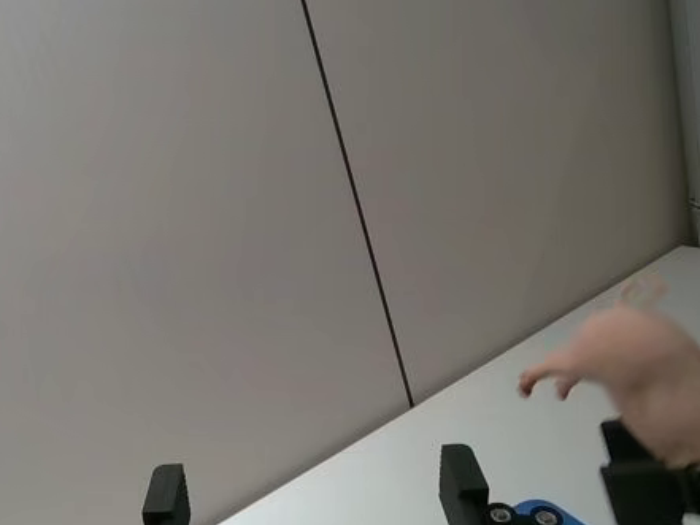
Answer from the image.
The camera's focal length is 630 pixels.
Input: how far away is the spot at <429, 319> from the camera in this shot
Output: 24.1 inches.
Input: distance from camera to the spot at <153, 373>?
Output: 18.5 inches.
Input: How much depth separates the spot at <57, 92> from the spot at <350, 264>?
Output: 5.7 inches.
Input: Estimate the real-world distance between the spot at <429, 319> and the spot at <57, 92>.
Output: 15.0 inches.
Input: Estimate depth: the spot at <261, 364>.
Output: 20.5 inches.
